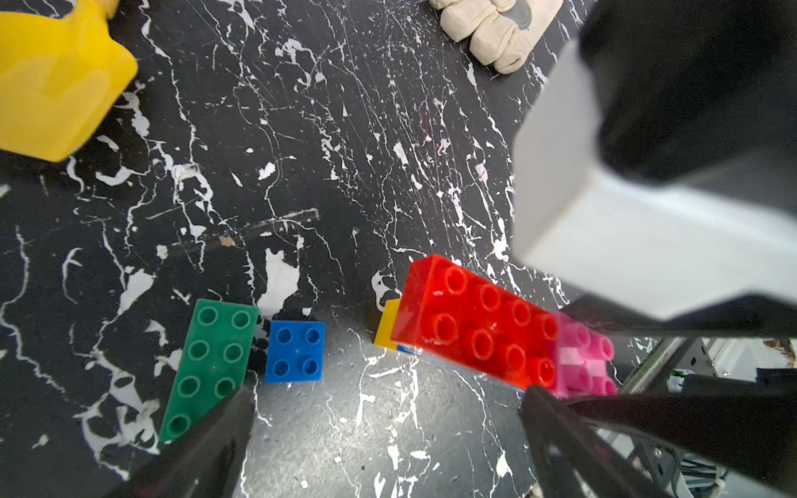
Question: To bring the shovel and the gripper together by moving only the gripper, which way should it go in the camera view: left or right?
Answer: left

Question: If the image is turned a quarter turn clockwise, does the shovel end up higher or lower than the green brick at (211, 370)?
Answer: higher

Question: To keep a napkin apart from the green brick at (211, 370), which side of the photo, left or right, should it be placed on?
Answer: right

